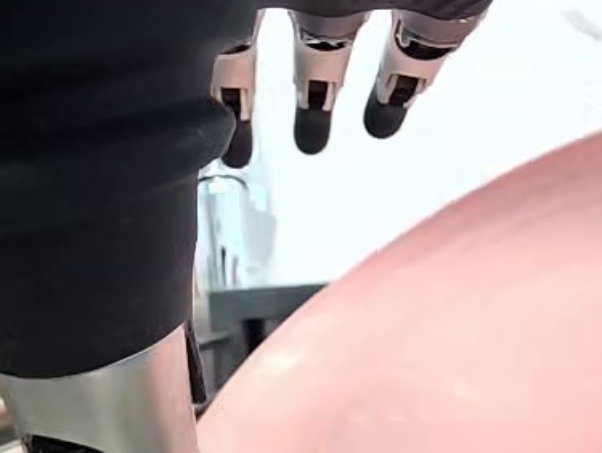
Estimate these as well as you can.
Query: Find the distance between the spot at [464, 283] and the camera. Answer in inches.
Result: About 9.1 inches.
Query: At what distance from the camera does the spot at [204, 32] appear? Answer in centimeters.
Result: 5.0 centimeters from the camera.
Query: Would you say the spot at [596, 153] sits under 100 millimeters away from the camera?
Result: no
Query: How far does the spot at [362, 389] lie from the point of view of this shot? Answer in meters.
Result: The spot at [362, 389] sits about 0.202 meters away.
